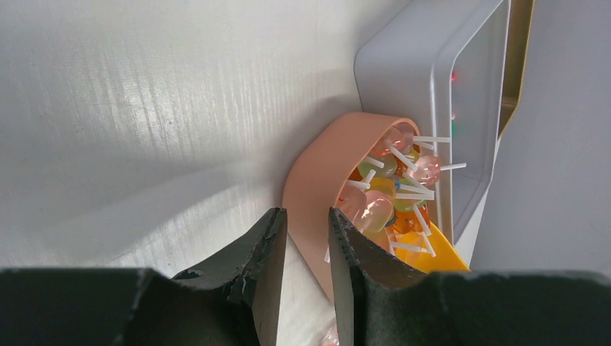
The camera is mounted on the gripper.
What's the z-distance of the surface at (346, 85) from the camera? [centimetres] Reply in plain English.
The estimated depth of the surface at (346, 85) from the camera is 20.9 cm.
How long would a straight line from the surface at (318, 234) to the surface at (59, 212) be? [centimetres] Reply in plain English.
The real-world distance between the surface at (318, 234) and the surface at (59, 212) is approximately 11.3 cm.
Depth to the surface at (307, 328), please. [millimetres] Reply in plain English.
The range from the camera to the surface at (307, 328) is 260 mm.
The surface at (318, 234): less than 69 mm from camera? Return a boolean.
False
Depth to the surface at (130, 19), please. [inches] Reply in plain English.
The camera sees the surface at (130, 19) at a depth of 4.3 in.
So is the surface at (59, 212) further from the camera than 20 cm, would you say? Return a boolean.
False
